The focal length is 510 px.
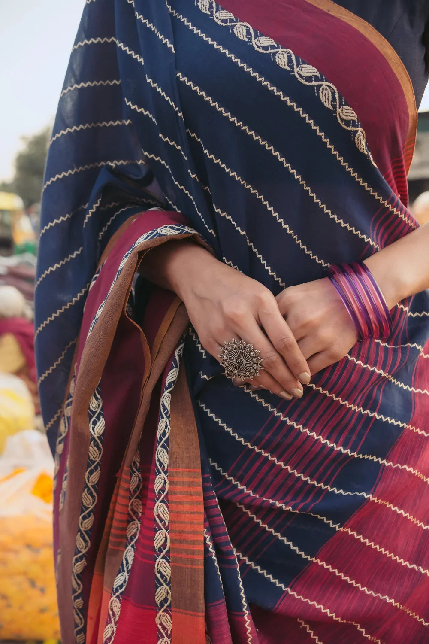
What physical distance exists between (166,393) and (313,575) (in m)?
0.36

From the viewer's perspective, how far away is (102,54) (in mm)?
850

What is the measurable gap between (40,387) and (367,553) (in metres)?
0.65

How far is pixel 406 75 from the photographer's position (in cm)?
72

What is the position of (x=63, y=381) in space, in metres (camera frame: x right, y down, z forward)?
(-0.29, 0.11, 0.98)

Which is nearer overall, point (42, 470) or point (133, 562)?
point (133, 562)

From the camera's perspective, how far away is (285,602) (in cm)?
78

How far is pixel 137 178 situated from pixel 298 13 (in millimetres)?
347

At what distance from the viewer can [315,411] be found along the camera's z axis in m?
0.75

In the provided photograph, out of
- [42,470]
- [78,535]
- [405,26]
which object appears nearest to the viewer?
[405,26]

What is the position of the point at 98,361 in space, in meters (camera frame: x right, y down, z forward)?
(-0.17, 0.06, 0.76)

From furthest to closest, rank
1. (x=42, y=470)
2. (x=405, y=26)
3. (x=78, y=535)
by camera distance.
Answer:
(x=42, y=470)
(x=78, y=535)
(x=405, y=26)

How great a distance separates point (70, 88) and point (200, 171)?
0.30 metres

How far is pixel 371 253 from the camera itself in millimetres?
761

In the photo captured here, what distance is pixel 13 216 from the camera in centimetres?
1110

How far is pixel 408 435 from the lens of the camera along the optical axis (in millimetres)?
794

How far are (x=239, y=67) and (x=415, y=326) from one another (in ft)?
1.54

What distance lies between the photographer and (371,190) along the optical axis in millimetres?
732

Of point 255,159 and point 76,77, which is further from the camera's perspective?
point 76,77

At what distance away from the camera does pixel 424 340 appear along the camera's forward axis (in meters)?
0.81

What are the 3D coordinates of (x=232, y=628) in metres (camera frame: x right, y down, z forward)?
(0.03, 0.45, 0.75)

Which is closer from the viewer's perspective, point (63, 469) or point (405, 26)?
point (405, 26)

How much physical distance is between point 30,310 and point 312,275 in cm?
290
